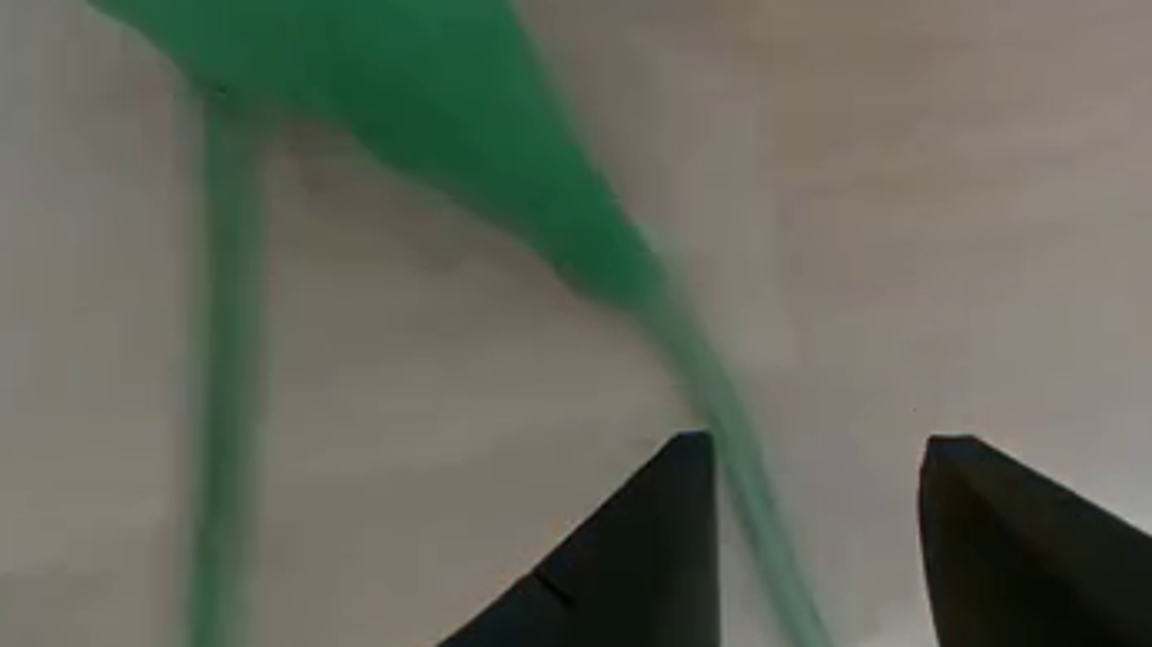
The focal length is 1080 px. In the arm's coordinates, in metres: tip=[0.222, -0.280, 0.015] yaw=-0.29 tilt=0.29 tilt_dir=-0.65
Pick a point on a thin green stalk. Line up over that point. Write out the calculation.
Thin green stalk: at (755, 535)
Going straight down, the gripper lands at: (746, 355)
Gap right in the image ≈ 0.001 m
Gap up in the image ≈ -0.027 m
Image right, in the arm's axes = (cos(yaw), sin(yaw)) = (cos(-0.29), sin(-0.29)) = (0.958, -0.286)
Image up, in the arm's axes = (-sin(yaw), cos(yaw)) = (0.286, 0.958)
Move = gap right × image right + gap up × image up = 0.001 × (0.958, -0.286) + (-0.027) × (0.286, 0.958) = (-0.007, -0.026) m
Goal = tip + move = (0.222, -0.280) + (-0.007, -0.026) = (0.215, -0.306) m
Length of the move = √((-0.007)² + (-0.026)²) = 0.027 m
Lined up before moving (within 0.02 m)? 0.027 ≥ 0.02, so no
